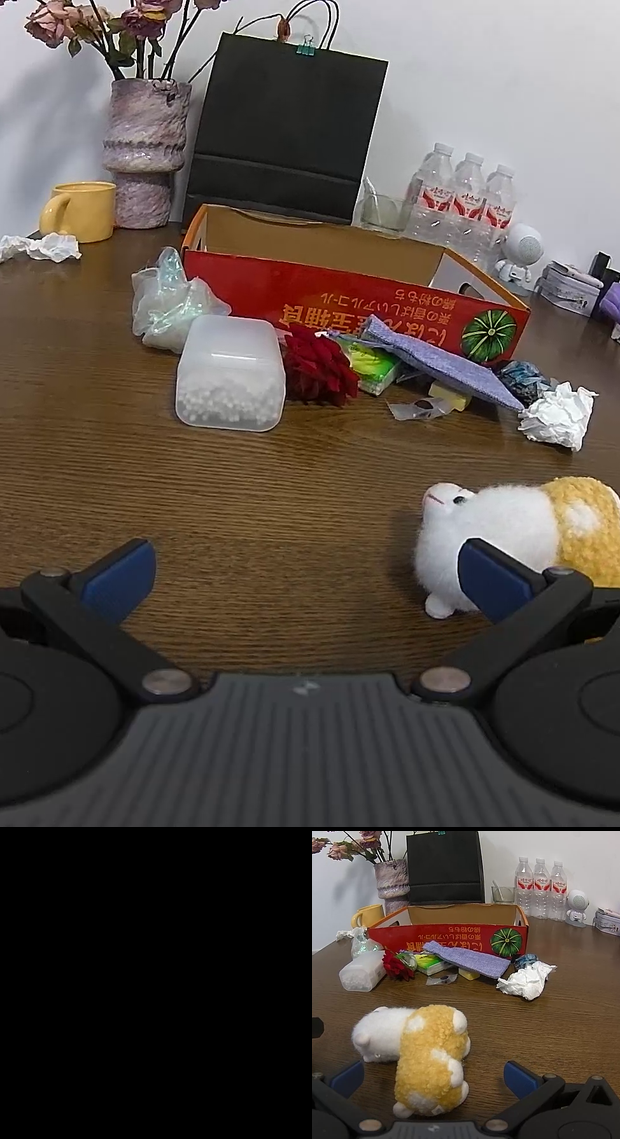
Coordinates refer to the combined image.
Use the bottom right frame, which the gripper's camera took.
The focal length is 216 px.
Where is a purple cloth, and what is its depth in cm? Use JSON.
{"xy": [468, 960], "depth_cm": 33.9}
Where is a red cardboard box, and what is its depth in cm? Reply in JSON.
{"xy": [448, 938], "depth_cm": 39.5}
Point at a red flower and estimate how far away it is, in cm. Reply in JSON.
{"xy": [397, 967], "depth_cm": 33.8}
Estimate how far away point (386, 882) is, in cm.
67.0
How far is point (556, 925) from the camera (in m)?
0.58
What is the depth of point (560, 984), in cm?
31.0
